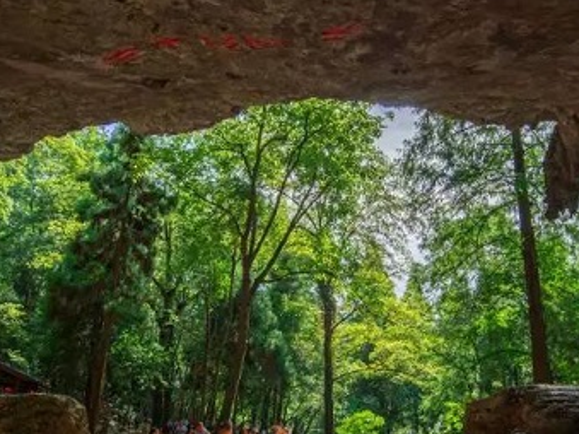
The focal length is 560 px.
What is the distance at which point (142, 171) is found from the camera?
20977mm

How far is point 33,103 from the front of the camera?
7201 millimetres

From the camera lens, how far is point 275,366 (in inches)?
1456

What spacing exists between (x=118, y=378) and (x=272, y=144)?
55.2 feet

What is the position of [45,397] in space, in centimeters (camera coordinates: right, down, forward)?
(-490, 369, 1172)

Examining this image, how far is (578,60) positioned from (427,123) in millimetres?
10725

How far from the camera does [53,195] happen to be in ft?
98.6

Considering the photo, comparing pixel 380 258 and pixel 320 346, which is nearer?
pixel 380 258

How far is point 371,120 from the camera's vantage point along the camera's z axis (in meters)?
20.3

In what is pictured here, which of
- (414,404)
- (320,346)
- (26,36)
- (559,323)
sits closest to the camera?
(26,36)

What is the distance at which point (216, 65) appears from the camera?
6268 millimetres

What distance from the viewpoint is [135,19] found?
5503mm

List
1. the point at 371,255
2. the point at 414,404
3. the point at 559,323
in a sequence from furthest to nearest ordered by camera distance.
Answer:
the point at 414,404, the point at 371,255, the point at 559,323

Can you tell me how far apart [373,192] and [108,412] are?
1765 centimetres

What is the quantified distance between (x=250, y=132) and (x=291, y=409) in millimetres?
40119

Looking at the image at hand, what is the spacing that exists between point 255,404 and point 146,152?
2581cm

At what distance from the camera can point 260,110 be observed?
19923 mm

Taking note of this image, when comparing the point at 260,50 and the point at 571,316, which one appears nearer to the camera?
the point at 260,50

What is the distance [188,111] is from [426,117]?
34.7 ft

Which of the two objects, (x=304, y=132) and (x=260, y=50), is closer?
(x=260, y=50)

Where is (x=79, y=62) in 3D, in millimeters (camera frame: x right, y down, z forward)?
(-2118, -1558, 6220)

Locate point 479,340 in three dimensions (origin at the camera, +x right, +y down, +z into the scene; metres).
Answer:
(8.43, 5.48, 23.86)

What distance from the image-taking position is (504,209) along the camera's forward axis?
50.6 ft
